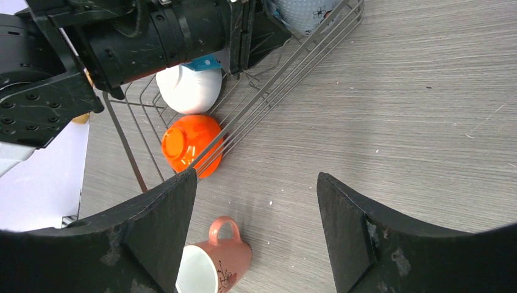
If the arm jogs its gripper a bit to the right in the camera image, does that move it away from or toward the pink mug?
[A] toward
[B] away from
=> B
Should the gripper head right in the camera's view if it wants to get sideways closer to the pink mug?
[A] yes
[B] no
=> B
